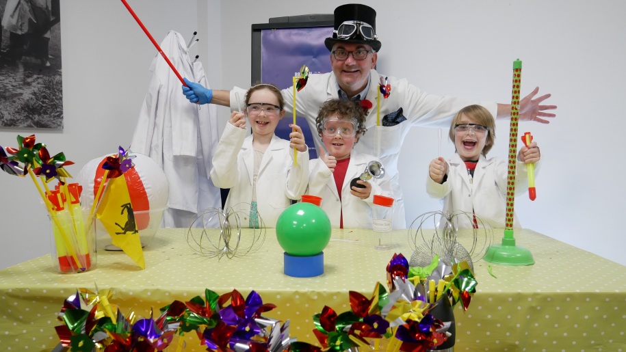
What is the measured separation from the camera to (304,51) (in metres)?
3.13

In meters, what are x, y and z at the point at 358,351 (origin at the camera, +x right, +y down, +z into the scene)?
(0.08, 0.32, 0.81)

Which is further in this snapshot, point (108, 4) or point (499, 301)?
point (108, 4)

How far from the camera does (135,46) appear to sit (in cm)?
313

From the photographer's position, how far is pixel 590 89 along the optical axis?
2.76m

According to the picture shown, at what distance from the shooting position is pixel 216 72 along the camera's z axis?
3793mm

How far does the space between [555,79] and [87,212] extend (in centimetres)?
281

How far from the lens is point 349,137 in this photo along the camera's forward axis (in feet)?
7.29

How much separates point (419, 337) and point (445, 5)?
2.93m

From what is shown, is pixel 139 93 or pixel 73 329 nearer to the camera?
pixel 73 329

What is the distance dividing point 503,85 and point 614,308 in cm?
224

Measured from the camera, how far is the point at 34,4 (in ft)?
7.79

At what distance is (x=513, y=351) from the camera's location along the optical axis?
111 centimetres

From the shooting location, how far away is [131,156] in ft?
5.00

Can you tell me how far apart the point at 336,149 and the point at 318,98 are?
0.58 m

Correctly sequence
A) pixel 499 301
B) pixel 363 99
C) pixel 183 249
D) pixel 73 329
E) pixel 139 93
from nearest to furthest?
pixel 73 329 → pixel 499 301 → pixel 183 249 → pixel 363 99 → pixel 139 93

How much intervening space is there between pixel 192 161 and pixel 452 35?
6.62 feet

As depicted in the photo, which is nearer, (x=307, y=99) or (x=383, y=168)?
(x=383, y=168)

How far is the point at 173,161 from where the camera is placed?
2748mm

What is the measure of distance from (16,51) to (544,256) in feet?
8.55

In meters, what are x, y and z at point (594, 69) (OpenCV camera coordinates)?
(1.74, -0.66, 2.74)

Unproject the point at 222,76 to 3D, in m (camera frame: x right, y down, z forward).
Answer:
(-0.78, -0.86, 3.81)

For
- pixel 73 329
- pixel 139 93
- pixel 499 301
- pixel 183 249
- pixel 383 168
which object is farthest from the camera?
pixel 139 93
